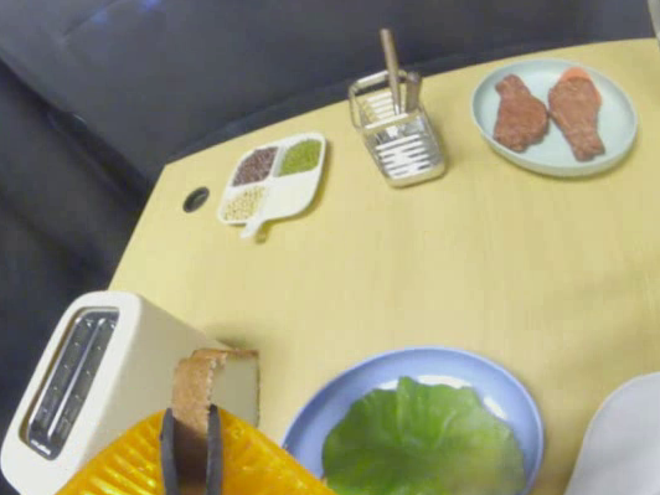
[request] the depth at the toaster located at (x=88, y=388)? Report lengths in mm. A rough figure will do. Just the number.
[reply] 219
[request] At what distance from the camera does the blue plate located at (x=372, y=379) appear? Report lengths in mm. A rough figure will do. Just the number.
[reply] 315
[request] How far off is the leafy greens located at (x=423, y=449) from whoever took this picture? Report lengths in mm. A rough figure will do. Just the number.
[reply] 261
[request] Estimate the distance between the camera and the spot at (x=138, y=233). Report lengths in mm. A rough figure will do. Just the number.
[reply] 664
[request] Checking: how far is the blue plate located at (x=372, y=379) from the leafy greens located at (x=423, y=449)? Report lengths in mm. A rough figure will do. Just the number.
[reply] 81
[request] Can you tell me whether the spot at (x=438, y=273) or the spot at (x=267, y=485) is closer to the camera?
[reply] spot at (x=267, y=485)
